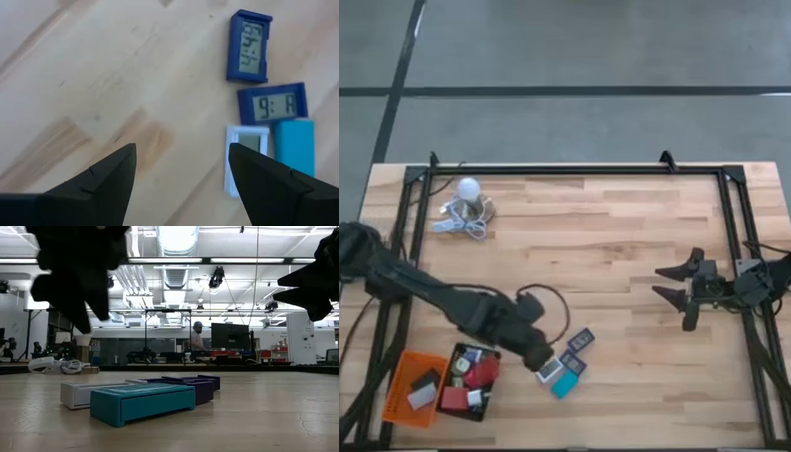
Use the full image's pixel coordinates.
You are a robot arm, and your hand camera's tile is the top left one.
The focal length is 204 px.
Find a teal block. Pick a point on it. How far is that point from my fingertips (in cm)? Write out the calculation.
Where the fingertips would meet: at (185, 150), depth: about 11.0 cm
Teal block: at (296, 147), depth: about 18.7 cm
Forward = object depth - fingertip depth = 18.7 - 11.0 = 7.7 cm
Right of the fingertips: about 11.0 cm
Down from the fingertips: about 1.1 cm
Total distance = sqrt(forward^2 + right^2 + down^2) = sqrt(7.7^2 + 11.0^2 + 1.1^2) = 13.5 cm
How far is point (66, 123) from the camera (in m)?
0.167
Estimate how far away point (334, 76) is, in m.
0.212
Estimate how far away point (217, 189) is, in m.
0.190
